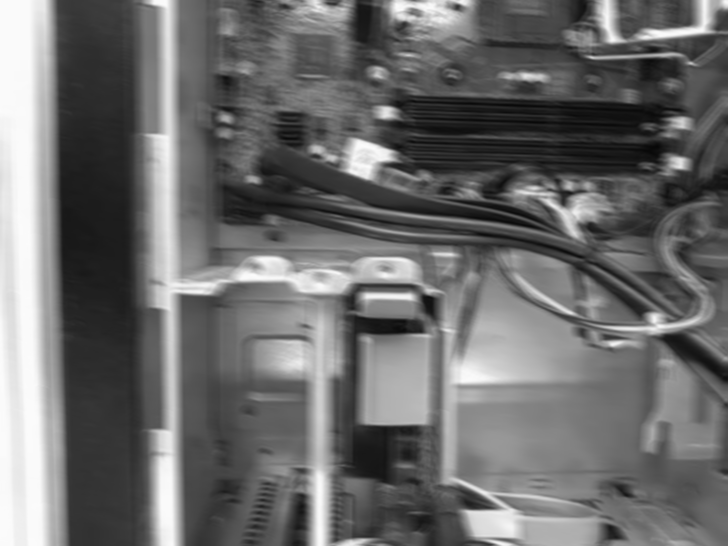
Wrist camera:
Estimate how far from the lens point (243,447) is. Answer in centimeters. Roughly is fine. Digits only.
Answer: 32
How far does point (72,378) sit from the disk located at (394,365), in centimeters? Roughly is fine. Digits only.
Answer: 8
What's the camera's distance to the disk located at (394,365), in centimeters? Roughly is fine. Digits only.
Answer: 16
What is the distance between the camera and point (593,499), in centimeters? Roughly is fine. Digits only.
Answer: 32
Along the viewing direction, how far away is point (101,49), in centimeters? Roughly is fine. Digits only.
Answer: 14
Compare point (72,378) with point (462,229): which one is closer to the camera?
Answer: point (72,378)
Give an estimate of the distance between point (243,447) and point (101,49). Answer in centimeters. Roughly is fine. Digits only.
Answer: 23
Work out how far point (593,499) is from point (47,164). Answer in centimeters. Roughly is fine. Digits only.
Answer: 35
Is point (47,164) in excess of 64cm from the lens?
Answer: no
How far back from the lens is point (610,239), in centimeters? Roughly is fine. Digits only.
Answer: 31
